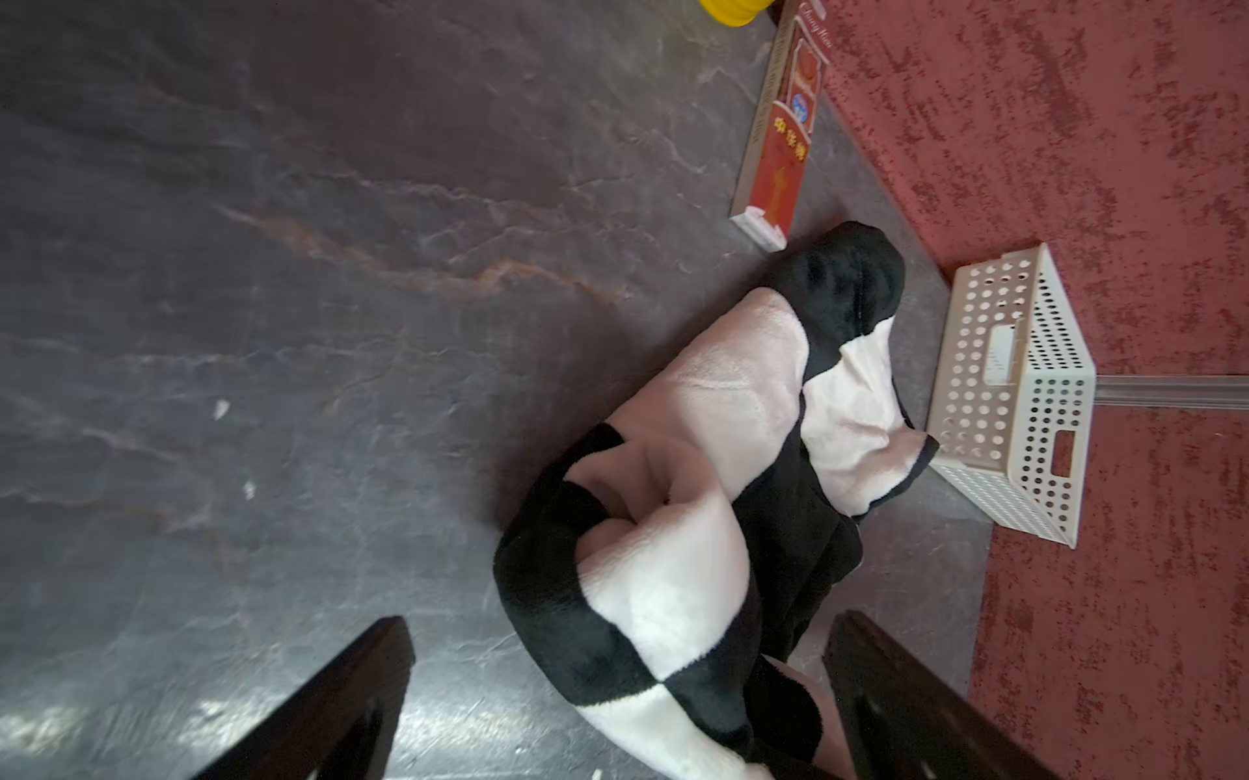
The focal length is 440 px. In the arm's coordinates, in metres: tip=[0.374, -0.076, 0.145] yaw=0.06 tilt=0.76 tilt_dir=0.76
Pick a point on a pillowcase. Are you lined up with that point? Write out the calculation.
Pillowcase: at (675, 574)
Going straight down, the gripper lands at: (450, 501)
Offset right in the image ≈ 0.060 m
Offset up in the image ≈ -0.019 m
Image right, in the arm's axes = (cos(yaw), sin(yaw)) = (cos(0.06), sin(0.06)) = (0.998, 0.060)
Image up, in the arm's axes = (-sin(yaw), cos(yaw)) = (-0.060, 0.998)
Move = offset right × image right + offset up × image up = 0.060 × (0.998, 0.060) + (-0.019) × (-0.060, 0.998) = (0.061, -0.015) m
Target = tip + move = (0.374, -0.076) + (0.061, -0.015) = (0.435, -0.091) m
Distance to move = √(0.061² + (-0.015)²) = 0.063 m
Lined up (within 0.02 m)? 0.063 ≥ 0.02, so no
